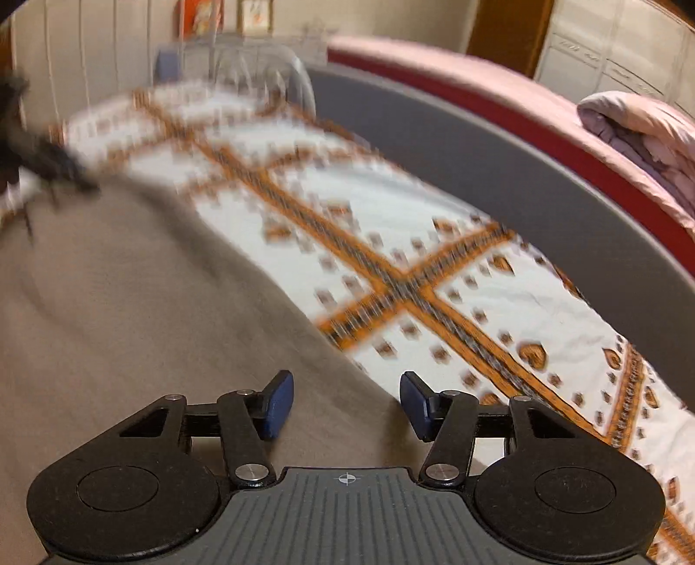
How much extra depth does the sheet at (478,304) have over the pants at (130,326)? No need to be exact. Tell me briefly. It's 54 millimeters deeper.
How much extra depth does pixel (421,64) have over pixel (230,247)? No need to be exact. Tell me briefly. It's 525 millimeters deeper.
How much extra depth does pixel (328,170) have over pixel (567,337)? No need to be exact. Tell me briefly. It's 99 millimeters deeper.
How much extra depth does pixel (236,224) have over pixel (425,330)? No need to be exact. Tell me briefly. It's 40 millimeters deeper.
